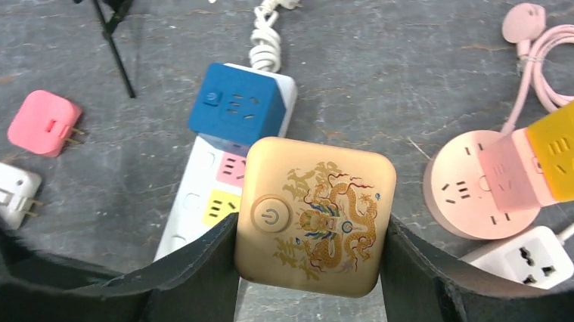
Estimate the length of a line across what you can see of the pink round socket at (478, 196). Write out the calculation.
Actual size ≈ 9.5 cm
Opposite edges: (450, 141), (499, 238)
Size in the image = √((499 - 450)² + (238 - 141)²) = 109 px
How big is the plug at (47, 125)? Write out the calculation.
Actual size ≈ 6.5 cm
Opposite edges: (36, 153), (60, 97)
Size in the image = √((60 - 36)² + (153 - 97)²) = 61 px
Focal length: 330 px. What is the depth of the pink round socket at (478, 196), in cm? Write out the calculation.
Distance = focal length · actual size / size in the image = 330 · 9.5 / 109 = 28.8 cm
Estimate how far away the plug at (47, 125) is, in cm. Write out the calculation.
Distance = focal length · actual size / size in the image = 330 · 6.5 / 61 = 35.2 cm
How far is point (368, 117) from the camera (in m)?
0.341
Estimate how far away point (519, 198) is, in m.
0.252
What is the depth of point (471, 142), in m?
0.300
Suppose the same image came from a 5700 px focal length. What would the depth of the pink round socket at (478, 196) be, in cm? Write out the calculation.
Distance = focal length · actual size / size in the image = 5700 · 9.5 / 109 = 496.8 cm
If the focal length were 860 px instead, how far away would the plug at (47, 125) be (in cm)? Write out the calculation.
Distance = focal length · actual size / size in the image = 860 · 6.5 / 61 = 91.6 cm
